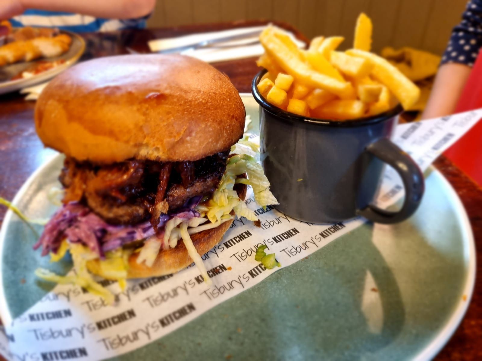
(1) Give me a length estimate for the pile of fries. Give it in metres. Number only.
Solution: 0.088
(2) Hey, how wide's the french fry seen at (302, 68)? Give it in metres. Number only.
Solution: 0.009
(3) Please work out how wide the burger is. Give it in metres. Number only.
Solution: 0.131
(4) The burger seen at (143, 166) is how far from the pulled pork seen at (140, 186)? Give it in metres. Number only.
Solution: 0.012
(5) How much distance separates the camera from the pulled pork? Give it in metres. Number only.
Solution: 0.234
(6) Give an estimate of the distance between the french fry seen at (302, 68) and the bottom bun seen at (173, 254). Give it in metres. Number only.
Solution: 0.123
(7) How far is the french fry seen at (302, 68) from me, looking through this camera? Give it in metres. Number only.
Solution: 0.234
